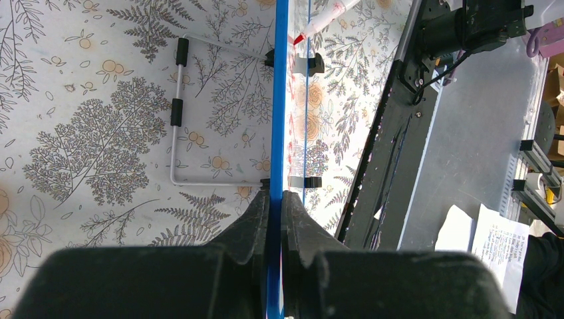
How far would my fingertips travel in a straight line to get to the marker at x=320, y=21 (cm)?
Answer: 10.8
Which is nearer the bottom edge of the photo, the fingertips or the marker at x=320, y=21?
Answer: the fingertips
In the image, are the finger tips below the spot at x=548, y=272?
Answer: no
